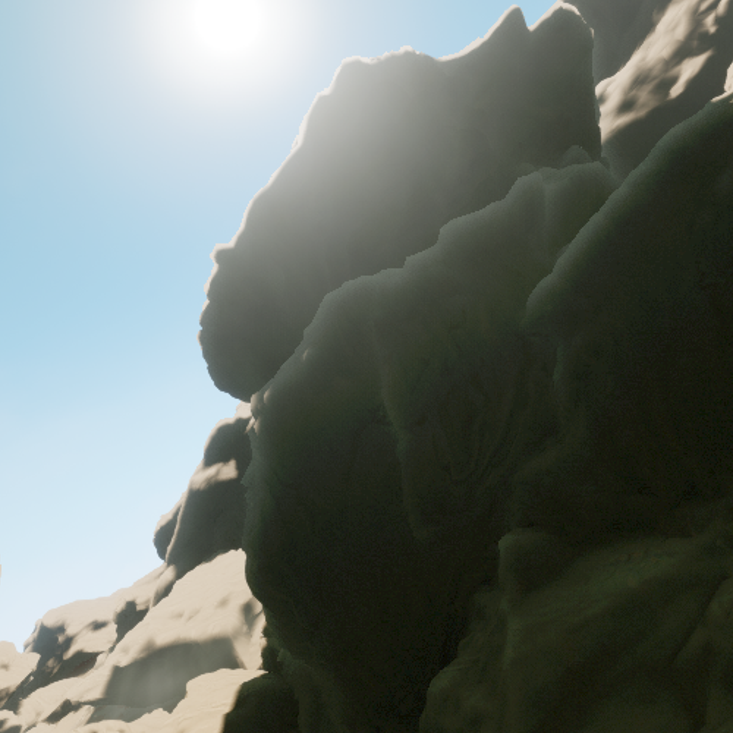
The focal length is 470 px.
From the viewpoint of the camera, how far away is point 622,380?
1543cm

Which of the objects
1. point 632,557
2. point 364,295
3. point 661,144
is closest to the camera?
point 632,557

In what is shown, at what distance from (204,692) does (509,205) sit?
131 ft

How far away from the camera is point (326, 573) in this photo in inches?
822

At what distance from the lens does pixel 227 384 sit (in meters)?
51.3

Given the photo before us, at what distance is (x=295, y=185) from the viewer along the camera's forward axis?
129ft

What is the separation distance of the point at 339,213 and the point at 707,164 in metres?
25.3

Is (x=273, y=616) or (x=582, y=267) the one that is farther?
(x=273, y=616)

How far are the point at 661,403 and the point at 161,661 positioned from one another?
85.5 metres

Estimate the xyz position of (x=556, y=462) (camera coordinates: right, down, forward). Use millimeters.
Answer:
(7063, 3494, 18050)

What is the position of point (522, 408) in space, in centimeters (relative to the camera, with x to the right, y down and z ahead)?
(644, 163, 1981)

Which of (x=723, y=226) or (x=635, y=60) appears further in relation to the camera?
(x=635, y=60)

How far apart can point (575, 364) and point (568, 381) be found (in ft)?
2.20

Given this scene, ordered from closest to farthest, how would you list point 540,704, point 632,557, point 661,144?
point 540,704
point 632,557
point 661,144

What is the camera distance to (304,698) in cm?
2851

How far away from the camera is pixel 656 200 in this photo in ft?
51.3

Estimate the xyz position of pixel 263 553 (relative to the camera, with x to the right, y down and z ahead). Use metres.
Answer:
(-4.56, 8.08, 21.07)

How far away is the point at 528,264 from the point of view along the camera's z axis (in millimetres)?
22933

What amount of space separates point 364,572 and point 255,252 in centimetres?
3176

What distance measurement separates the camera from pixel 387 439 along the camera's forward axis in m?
21.8

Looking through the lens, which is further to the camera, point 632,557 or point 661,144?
point 661,144

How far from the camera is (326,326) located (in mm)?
21292

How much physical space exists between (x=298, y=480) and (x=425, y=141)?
2945 centimetres
